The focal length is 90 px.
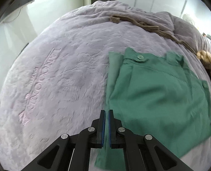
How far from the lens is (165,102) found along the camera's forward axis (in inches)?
5.58

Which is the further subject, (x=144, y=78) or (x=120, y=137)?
(x=144, y=78)

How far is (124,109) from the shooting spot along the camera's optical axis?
142 mm

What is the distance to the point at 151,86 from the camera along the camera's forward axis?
0.154m

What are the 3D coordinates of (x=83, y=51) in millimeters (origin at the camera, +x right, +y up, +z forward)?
(-64, 99, 234)

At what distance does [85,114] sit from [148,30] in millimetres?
543

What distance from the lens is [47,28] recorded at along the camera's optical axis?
13.31 inches

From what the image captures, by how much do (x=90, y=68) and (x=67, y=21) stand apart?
41.7cm

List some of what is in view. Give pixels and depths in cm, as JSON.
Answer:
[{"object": "folded green garment", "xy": [155, 92], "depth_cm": 15.1}, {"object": "lilac blanket", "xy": [57, 71], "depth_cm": 19.8}]

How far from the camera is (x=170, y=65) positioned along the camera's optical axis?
8.84 inches

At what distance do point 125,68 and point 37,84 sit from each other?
0.229 m

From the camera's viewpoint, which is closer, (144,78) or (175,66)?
(144,78)

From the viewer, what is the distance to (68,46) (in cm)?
24.4

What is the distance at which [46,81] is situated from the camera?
18.2 cm

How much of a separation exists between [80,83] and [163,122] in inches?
7.41

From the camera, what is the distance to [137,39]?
294mm

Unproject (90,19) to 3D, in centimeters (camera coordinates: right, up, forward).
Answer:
(-8.8, 37.5, 38.0)

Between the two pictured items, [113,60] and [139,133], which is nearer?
[139,133]
